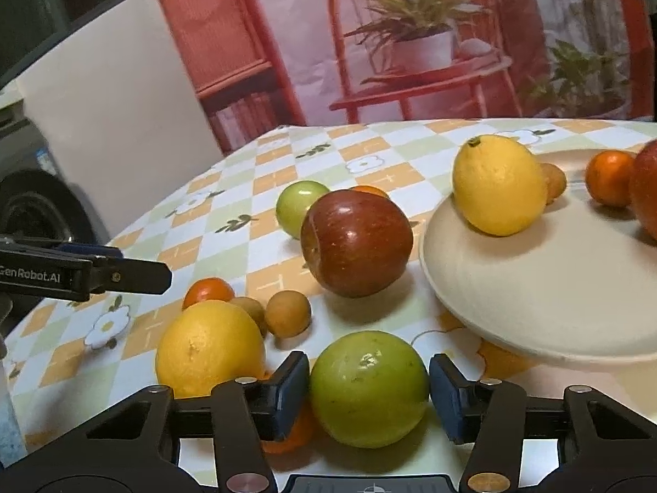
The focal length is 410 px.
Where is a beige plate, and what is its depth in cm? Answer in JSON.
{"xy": [581, 286], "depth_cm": 19.2}
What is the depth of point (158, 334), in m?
0.28
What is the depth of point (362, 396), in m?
0.12
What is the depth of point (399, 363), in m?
0.13
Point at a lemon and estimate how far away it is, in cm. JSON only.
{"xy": [499, 181], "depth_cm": 21.2}
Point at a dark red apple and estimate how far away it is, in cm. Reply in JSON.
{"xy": [355, 239], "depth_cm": 21.1}
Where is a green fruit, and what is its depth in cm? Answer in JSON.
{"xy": [368, 382], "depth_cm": 12.5}
